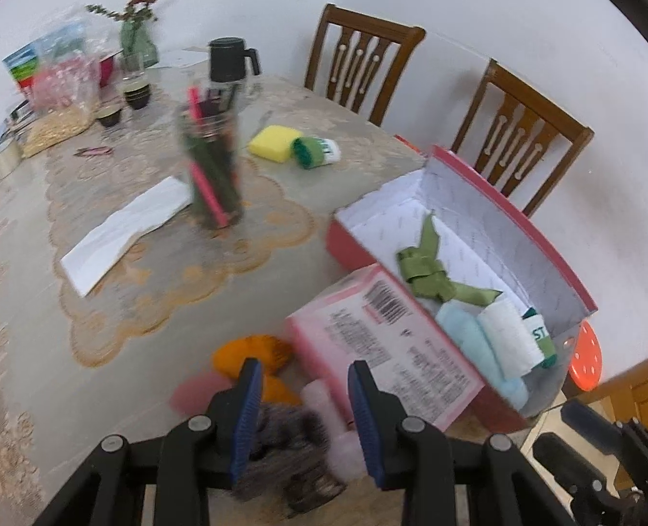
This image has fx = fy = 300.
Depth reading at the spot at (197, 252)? Around 29 cm
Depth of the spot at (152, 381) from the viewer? Around 21 cm
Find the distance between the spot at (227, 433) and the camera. Around 7 cm
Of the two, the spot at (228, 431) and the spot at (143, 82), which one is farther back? The spot at (143, 82)
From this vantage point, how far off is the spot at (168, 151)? Around 39 cm
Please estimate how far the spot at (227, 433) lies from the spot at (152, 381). Around 19 cm
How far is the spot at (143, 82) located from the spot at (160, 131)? Around 19 cm
